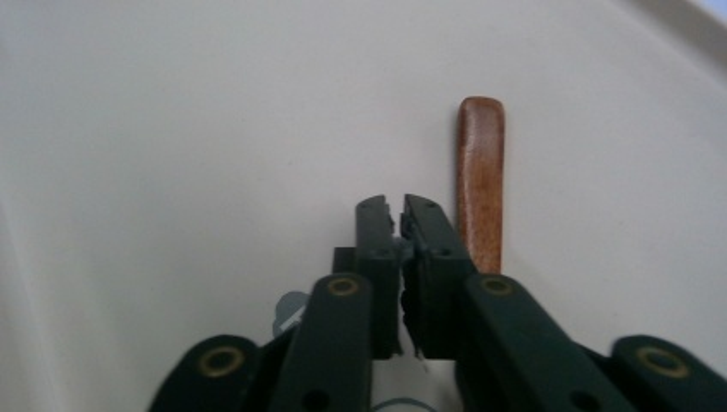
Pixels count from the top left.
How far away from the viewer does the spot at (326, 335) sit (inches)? roughly 2.3 in
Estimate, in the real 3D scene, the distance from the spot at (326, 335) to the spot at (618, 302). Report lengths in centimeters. roughly 10.3 cm
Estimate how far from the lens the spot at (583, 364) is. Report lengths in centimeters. roughly 5.1 cm
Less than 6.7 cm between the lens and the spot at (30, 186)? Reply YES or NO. NO
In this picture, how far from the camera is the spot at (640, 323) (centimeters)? roughly 11.2 cm
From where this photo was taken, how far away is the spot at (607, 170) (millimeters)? roughly 129 mm
